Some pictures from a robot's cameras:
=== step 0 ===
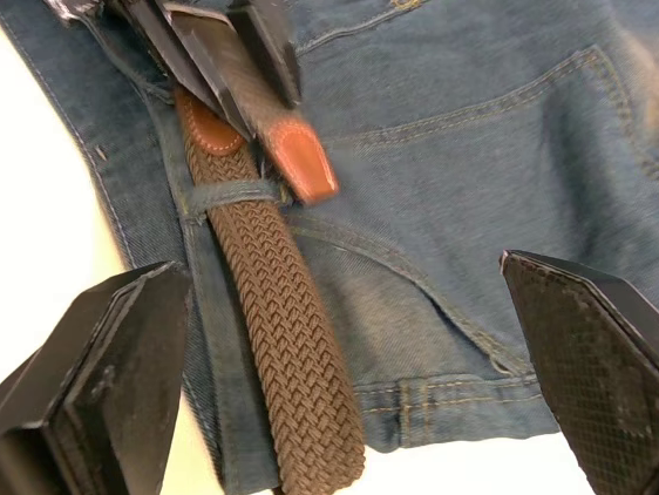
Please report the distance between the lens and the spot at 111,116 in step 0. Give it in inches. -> Approximately 8.7 inches.
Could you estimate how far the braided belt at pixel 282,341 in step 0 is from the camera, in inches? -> Approximately 6.7 inches.
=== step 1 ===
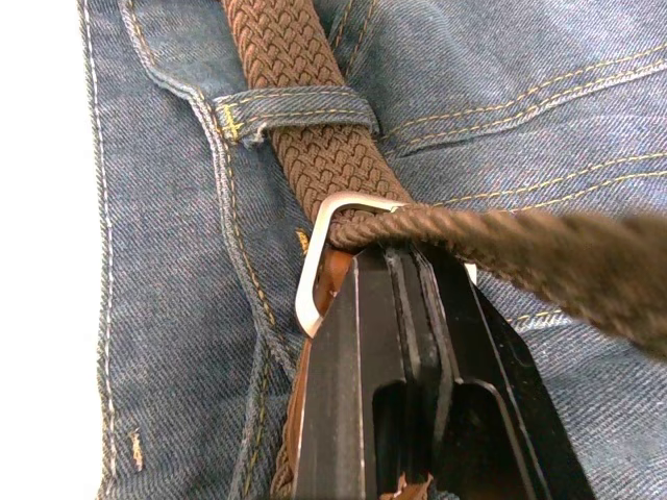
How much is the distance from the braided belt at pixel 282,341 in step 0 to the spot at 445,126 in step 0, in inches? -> Approximately 6.1 inches.
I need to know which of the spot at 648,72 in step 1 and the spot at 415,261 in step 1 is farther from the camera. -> The spot at 648,72 in step 1.
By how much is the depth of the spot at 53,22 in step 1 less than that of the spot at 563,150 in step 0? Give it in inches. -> 4.0 inches.
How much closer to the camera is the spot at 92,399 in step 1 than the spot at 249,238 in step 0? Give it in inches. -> 3.7 inches.
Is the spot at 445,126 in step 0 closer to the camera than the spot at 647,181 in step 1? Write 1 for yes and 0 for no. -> 0
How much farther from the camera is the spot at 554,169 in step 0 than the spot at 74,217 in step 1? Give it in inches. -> 5.2 inches.
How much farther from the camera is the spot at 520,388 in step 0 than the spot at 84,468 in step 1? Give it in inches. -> 4.4 inches.
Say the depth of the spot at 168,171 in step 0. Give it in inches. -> Approximately 8.1 inches.
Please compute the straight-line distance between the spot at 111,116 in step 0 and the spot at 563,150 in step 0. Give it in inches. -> Approximately 9.2 inches.
